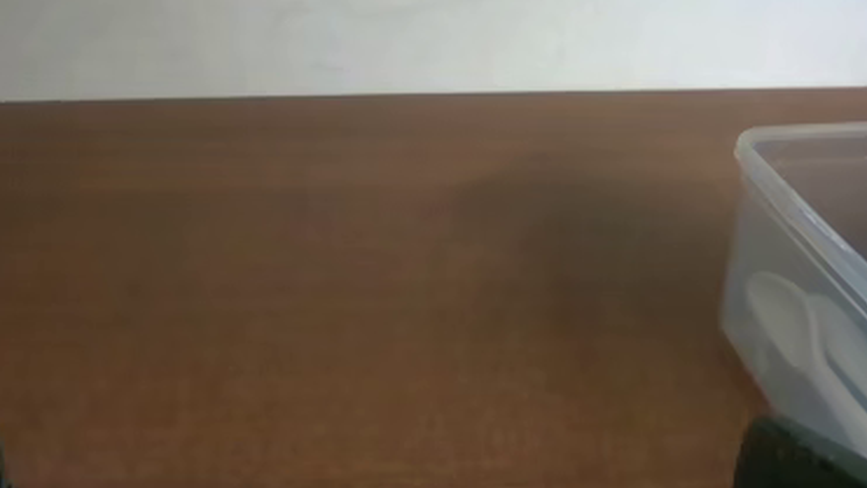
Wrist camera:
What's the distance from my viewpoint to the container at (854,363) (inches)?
Roughly 10.4 inches

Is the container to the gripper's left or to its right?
Right

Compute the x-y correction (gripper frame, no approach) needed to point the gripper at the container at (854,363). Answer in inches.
Right: 6.6 inches, down: 3.9 inches

